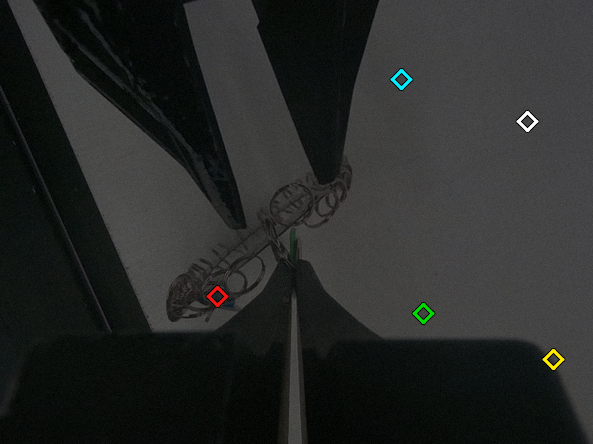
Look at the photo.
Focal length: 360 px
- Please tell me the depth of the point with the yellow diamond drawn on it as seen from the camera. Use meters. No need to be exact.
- 0.37 metres
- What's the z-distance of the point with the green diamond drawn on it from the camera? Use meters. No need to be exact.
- 0.35 metres
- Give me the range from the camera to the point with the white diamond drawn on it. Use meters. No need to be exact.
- 0.36 metres
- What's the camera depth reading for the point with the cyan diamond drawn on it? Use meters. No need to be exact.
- 0.34 metres
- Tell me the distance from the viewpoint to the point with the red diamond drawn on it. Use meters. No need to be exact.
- 0.31 metres
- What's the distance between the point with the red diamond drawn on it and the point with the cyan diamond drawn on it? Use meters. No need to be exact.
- 0.26 metres
